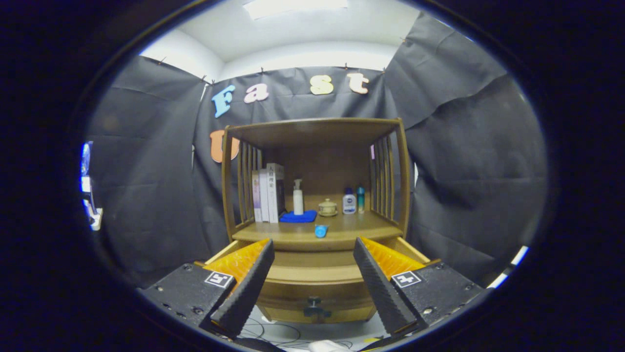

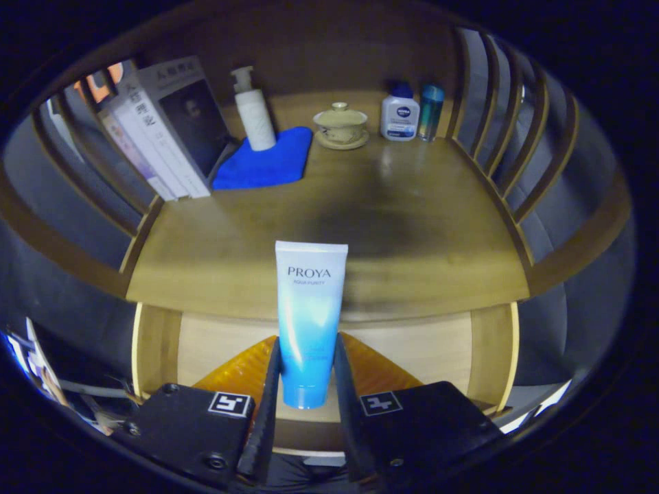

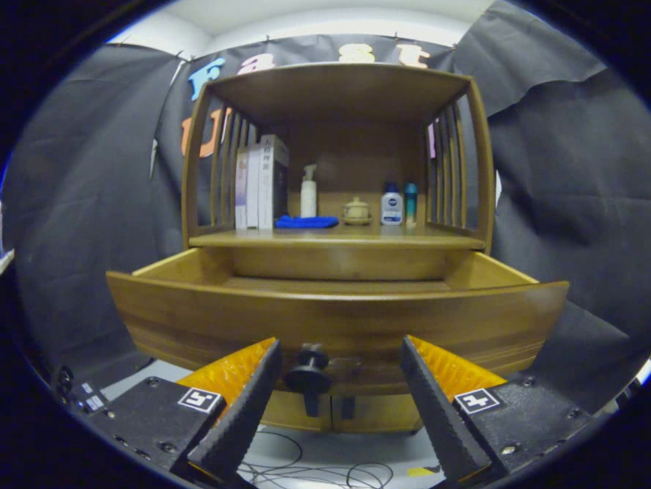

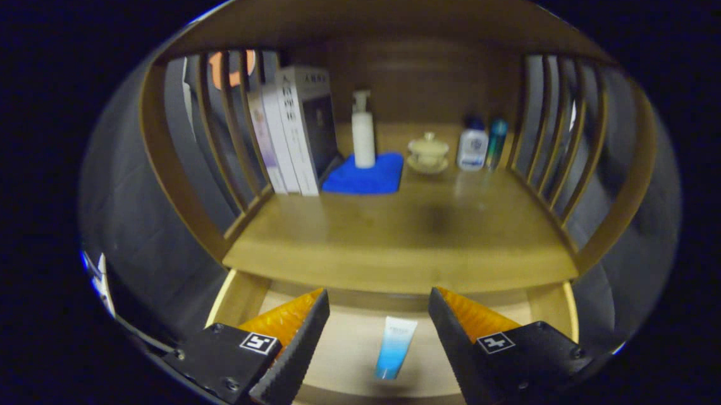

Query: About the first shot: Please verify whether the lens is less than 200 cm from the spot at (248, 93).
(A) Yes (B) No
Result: (A)
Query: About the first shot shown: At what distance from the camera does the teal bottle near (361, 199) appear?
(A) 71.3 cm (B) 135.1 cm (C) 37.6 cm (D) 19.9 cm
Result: (A)
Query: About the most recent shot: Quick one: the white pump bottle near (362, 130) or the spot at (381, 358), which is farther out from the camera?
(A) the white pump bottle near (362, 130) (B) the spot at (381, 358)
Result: (A)
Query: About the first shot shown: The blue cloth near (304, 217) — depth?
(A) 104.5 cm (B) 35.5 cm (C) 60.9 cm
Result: (C)
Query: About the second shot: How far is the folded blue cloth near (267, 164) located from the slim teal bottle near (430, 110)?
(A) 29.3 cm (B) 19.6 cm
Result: (A)
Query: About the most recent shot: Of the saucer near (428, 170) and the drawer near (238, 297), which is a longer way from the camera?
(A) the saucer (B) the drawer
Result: (A)
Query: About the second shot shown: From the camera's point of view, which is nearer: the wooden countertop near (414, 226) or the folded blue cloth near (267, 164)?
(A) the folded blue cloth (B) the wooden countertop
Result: (B)
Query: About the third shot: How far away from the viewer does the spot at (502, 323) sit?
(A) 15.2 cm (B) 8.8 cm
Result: (A)
